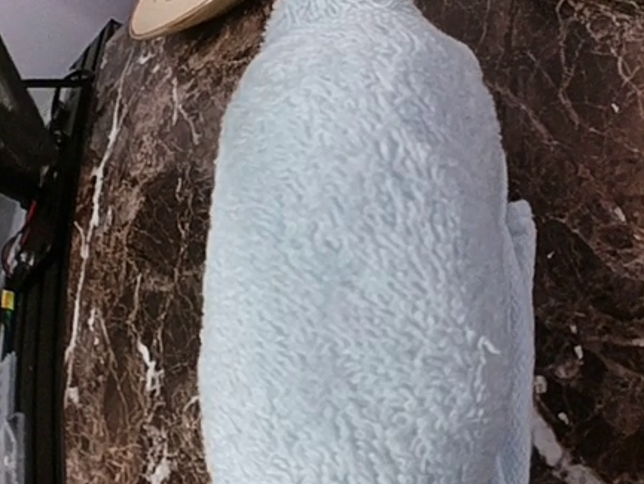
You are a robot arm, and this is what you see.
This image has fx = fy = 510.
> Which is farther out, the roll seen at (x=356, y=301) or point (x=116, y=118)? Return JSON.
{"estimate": "point (x=116, y=118)"}
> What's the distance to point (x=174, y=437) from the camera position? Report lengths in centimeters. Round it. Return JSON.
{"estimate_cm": 18}
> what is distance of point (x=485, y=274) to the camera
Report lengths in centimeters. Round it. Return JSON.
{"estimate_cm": 7}
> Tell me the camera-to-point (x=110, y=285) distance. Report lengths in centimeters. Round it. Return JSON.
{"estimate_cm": 25}
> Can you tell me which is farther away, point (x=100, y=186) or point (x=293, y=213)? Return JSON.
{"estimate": "point (x=100, y=186)"}
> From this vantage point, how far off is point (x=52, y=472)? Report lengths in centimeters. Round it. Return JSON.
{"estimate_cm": 23}
